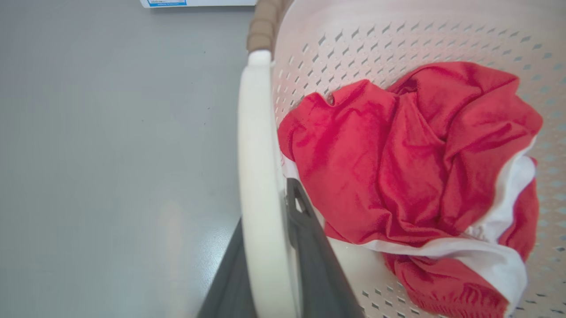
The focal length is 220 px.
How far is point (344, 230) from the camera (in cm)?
18.3
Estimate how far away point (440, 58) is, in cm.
19.5
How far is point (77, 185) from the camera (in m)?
0.18
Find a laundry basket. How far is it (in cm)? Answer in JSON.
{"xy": [325, 43], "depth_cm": 16.0}
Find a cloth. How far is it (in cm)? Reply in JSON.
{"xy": [415, 168], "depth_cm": 18.4}
